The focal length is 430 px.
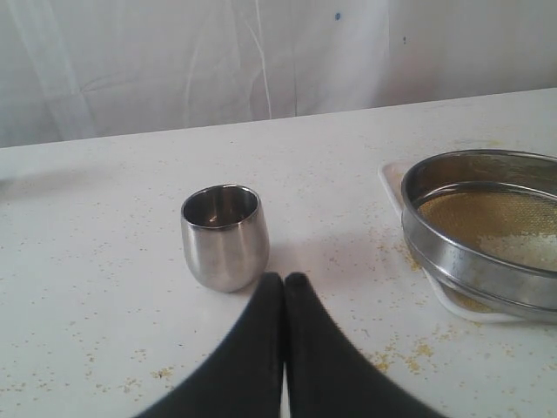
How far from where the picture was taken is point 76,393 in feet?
0.99

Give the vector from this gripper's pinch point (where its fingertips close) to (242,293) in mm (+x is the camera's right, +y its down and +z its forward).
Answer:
(-32, 58, 254)

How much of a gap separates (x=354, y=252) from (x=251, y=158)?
0.25 metres

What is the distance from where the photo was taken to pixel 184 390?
66 millimetres

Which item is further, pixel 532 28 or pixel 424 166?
pixel 532 28

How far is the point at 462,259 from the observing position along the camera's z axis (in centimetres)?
33.2

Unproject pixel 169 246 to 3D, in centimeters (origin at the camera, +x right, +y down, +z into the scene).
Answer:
(-11.0, 5.8, 43.9)

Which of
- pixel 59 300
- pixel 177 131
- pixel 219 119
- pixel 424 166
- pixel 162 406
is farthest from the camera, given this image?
pixel 219 119

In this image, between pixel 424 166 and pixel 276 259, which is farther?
pixel 424 166

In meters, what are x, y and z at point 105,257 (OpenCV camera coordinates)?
(-0.172, 0.067, 0.431)

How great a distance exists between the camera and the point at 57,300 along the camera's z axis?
0.38m

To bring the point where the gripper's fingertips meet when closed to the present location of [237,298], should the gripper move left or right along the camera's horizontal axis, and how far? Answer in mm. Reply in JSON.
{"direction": "left", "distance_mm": 36}

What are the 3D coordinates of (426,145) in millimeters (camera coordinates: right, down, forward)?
(210, -62, 609)

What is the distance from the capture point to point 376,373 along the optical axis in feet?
0.24

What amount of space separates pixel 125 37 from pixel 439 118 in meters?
0.54

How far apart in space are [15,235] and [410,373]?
1.396 ft

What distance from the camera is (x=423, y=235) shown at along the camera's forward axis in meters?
0.36

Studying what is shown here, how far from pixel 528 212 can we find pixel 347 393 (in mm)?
459

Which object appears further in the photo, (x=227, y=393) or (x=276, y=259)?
(x=276, y=259)

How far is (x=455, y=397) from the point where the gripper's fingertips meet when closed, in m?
0.22

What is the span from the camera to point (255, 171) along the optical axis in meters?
0.57

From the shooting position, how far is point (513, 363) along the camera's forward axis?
30.0 centimetres

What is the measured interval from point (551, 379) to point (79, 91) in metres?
0.77

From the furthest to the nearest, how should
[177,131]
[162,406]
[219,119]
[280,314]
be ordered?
1. [219,119]
2. [177,131]
3. [280,314]
4. [162,406]

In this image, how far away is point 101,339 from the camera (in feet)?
1.12

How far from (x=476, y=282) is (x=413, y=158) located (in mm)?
271

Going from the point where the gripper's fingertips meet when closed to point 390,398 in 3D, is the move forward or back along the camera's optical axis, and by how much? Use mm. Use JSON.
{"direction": "back", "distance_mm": 56}
